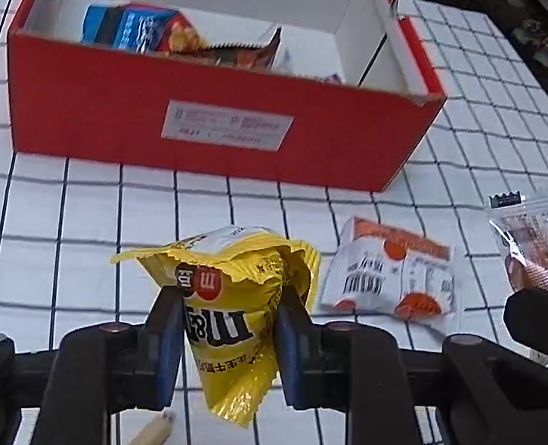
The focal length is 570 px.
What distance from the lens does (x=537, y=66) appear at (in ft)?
7.448

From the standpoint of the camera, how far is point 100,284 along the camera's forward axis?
0.329 m

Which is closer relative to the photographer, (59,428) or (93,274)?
(59,428)

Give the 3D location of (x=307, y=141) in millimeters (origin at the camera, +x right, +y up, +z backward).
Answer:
(23, 54, -379)

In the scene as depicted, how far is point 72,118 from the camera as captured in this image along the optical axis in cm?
33.7

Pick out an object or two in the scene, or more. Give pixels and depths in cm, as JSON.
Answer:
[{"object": "red box", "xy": [219, 123], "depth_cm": 35.4}, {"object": "orange-and-white packet", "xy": [393, 278], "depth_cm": 36.4}, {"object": "yellow snack packet", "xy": [227, 312], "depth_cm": 13.9}]

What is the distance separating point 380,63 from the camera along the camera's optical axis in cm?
44.5

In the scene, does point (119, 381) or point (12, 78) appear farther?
point (12, 78)

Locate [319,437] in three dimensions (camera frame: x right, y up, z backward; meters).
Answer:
(0.028, -0.127, -0.315)

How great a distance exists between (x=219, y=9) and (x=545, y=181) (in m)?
0.367

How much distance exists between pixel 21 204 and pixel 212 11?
279 mm

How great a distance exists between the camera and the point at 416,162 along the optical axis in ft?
1.573

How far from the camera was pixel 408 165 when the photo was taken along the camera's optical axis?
0.473 metres

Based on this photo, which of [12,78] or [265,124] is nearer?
[12,78]

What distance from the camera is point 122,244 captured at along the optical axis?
0.350m

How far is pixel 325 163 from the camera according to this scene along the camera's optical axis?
1.322 feet

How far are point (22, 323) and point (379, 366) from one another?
0.264 metres

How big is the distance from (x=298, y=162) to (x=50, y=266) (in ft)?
0.600
